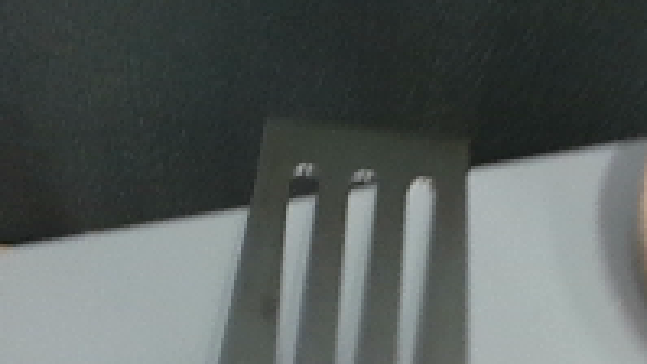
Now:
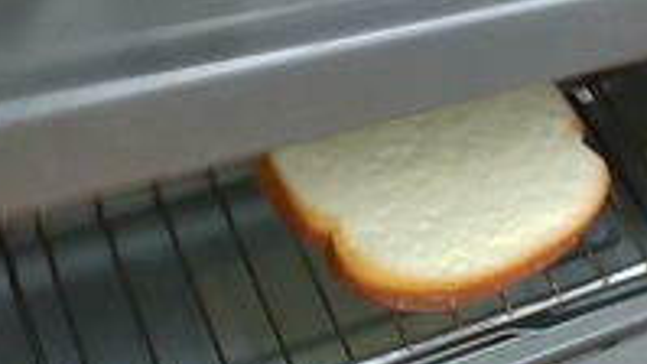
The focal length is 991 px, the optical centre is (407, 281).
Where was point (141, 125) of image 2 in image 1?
out of view
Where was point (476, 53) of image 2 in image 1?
out of view
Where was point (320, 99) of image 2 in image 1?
out of view
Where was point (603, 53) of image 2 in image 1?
out of view
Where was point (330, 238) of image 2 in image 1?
out of view
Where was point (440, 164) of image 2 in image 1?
out of view
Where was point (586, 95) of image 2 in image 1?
out of view
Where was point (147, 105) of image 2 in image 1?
out of view
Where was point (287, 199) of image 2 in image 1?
out of view
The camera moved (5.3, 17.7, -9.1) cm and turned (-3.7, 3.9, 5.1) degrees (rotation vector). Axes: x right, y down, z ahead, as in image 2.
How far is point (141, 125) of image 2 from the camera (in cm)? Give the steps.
Same point in image 1: out of view, so can't triangulate
Depth ≈ 20.0 cm
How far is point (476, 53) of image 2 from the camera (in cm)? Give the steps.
Same point in image 1: out of view, so can't triangulate
Depth ≈ 22.8 cm
